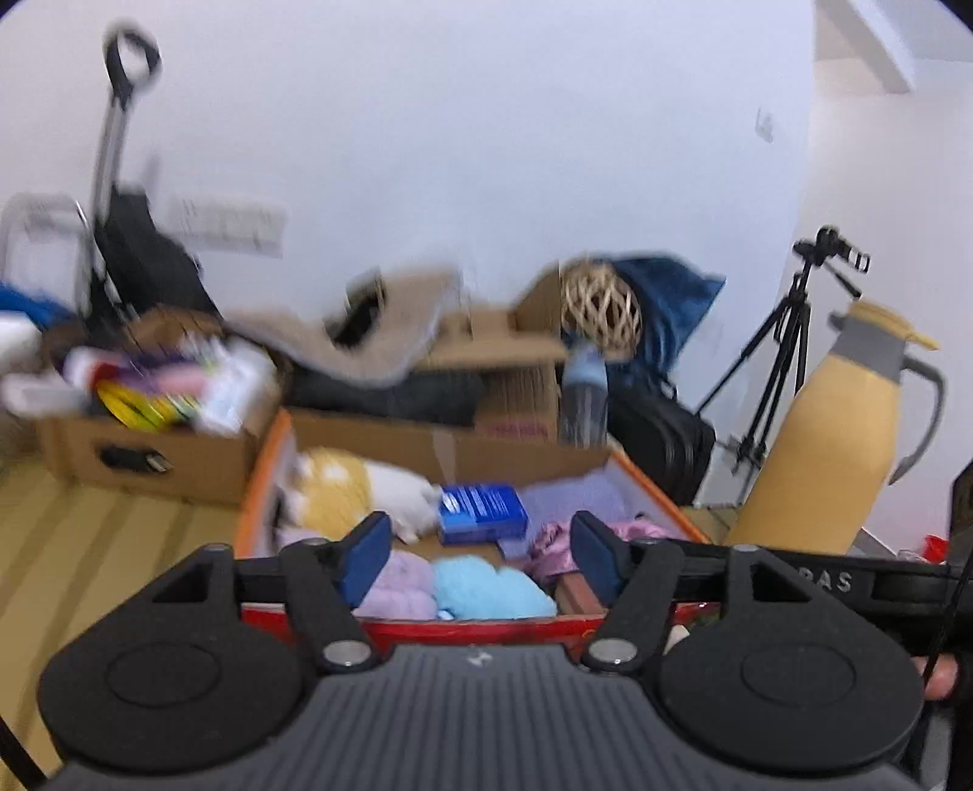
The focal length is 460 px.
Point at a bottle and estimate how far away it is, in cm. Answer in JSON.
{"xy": [582, 421], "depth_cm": 62.6}
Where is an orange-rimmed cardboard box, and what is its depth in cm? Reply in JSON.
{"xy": [441, 454], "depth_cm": 42.5}
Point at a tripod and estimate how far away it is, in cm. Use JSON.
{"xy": [789, 319], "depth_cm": 89.7}
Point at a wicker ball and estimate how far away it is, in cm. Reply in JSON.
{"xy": [599, 306], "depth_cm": 86.8}
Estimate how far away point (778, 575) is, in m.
0.075
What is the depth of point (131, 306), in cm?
54.4
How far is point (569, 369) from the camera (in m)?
0.678
